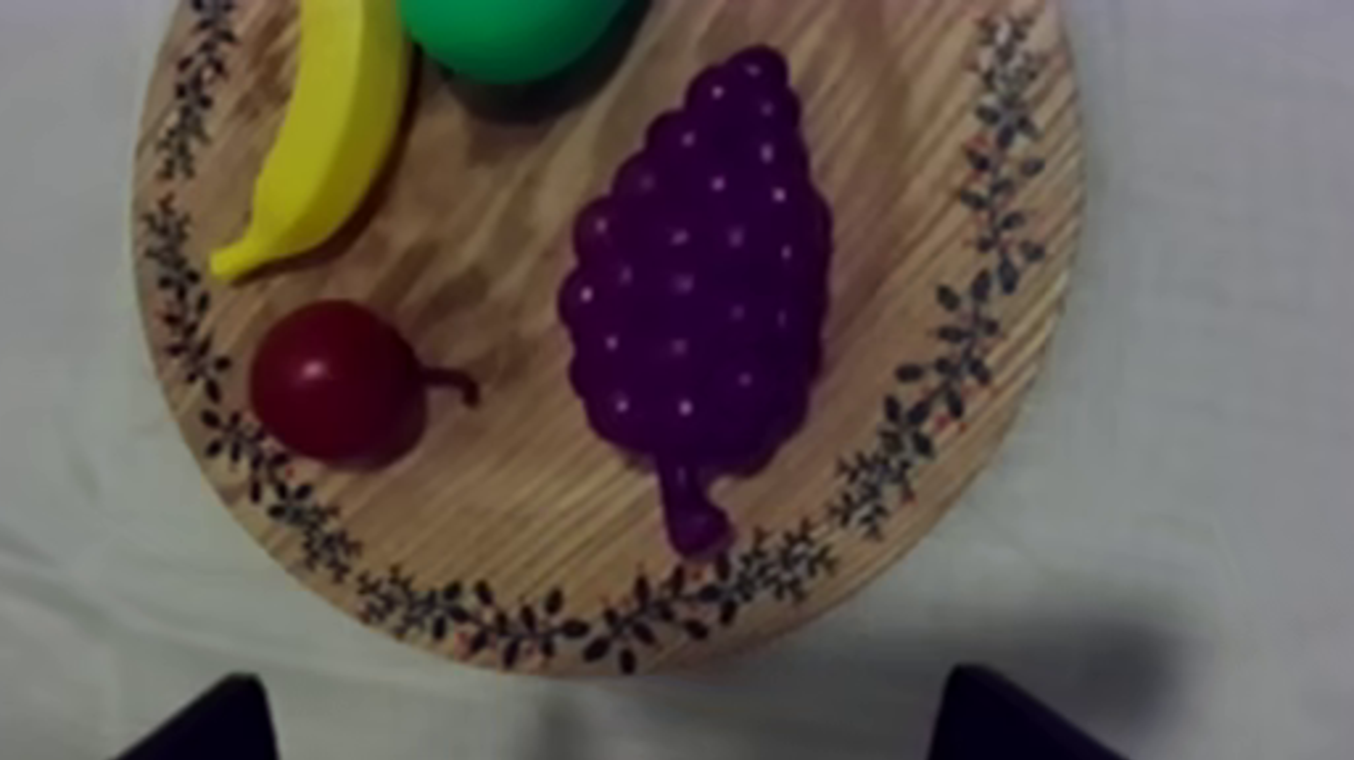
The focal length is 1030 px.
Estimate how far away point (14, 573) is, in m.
0.412
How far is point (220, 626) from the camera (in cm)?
37.2
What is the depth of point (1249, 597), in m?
0.253
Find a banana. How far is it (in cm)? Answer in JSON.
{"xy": [354, 56], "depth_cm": 29.1}
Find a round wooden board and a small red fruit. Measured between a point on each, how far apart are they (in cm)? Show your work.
Round wooden board: pixel (484, 544), depth ≈ 32.4 cm
Small red fruit: pixel (336, 373), depth ≈ 29.4 cm
Difference in the image plane ≈ 6.6 cm
Depth difference = 32.4 - 29.4 = 3.0 cm
Distance = √(difference in the image plane² + depth difference²) = √(6.6² + 3.0²) = 7.2 cm
